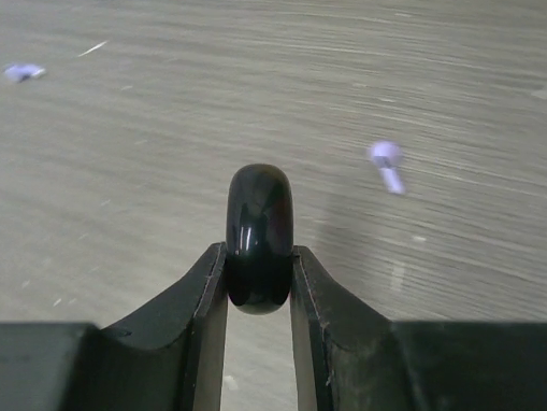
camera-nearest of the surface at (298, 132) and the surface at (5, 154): the surface at (298, 132)
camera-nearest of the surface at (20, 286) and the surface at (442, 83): the surface at (442, 83)
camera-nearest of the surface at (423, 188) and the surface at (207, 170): the surface at (423, 188)
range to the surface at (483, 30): 10.4 inches
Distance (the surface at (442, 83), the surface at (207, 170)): 6.3 inches
